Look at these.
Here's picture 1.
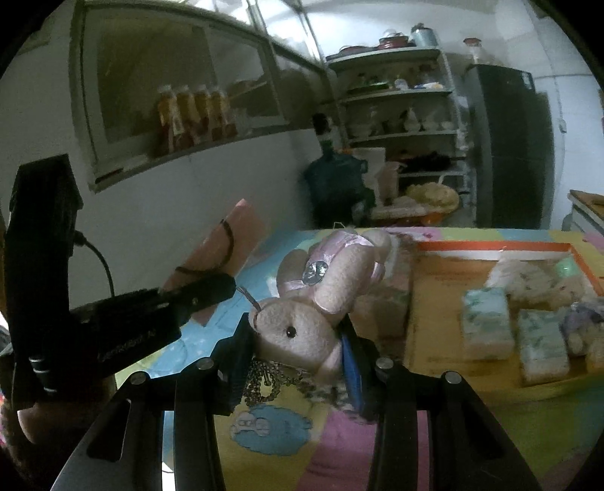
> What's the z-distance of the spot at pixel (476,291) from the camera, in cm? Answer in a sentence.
By my estimate, the spot at pixel (476,291) is 19.0 cm from the camera.
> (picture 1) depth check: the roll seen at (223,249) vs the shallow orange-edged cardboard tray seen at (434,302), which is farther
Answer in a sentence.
Ranking the roll seen at (223,249) and the shallow orange-edged cardboard tray seen at (434,302) by depth, the farther comes out as the shallow orange-edged cardboard tray.
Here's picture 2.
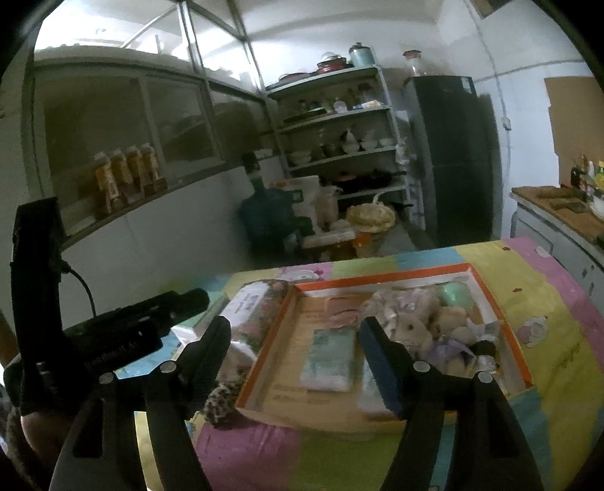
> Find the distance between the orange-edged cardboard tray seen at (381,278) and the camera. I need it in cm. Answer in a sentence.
Relative to the camera, the orange-edged cardboard tray seen at (381,278) sits at a depth of 34.0 cm.
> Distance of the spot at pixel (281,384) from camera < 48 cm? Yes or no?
yes
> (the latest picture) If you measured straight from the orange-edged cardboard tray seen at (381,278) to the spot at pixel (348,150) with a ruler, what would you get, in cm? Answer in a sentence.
The 3D distance between the orange-edged cardboard tray seen at (381,278) and the spot at pixel (348,150) comes to 172.5 cm.
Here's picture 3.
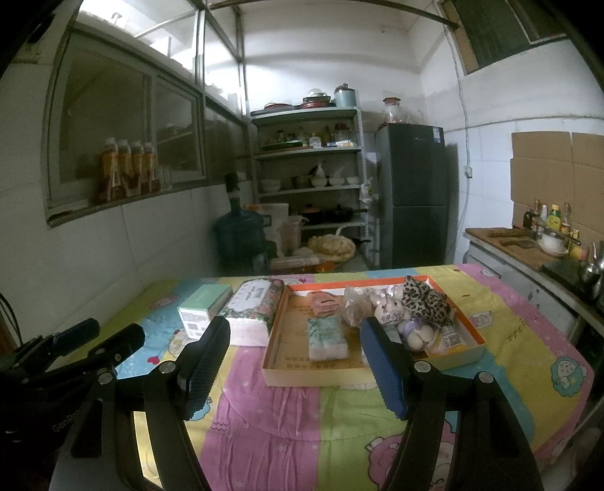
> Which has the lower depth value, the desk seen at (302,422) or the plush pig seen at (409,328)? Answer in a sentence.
Comparing how far the desk seen at (302,422) and the plush pig seen at (409,328) are from the camera, the nearer is the desk.
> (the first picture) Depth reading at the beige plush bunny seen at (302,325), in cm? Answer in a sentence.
From the lens, the beige plush bunny seen at (302,325) is about 9.7 cm away.
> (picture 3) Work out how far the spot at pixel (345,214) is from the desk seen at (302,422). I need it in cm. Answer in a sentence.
The spot at pixel (345,214) and the desk seen at (302,422) sit about 205.2 cm from each other.
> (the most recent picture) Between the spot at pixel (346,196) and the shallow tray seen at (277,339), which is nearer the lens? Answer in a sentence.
Between the shallow tray seen at (277,339) and the spot at pixel (346,196), the one closer to the camera is the shallow tray seen at (277,339).
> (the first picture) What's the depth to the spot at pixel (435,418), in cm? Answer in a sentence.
The distance from the camera to the spot at pixel (435,418) is 5.3 cm.
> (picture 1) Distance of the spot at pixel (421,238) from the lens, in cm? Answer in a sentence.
The picture puts the spot at pixel (421,238) at a depth of 37.1 cm.
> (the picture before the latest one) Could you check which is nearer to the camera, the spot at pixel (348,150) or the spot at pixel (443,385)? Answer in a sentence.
In the depth comparison of the spot at pixel (348,150) and the spot at pixel (443,385), the closer one is the spot at pixel (443,385).
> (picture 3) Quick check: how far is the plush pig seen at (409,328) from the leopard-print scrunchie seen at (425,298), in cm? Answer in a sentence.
From the plush pig seen at (409,328) to the leopard-print scrunchie seen at (425,298) it is 4.9 cm.
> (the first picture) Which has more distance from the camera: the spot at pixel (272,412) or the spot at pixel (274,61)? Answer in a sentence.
From the camera's viewpoint, the farther of the spot at pixel (274,61) and the spot at pixel (272,412) is the spot at pixel (274,61).
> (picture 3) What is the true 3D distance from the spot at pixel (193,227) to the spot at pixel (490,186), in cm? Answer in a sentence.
The estimated distance from the spot at pixel (490,186) to the spot at pixel (193,227) is 204.1 cm.
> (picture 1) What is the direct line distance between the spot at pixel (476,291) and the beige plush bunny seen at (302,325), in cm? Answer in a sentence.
The distance of the spot at pixel (476,291) from the beige plush bunny seen at (302,325) is about 20.9 cm.
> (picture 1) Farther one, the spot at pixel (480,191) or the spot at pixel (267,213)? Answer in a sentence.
Of the spot at pixel (480,191) and the spot at pixel (267,213), the one sitting further away is the spot at pixel (480,191).
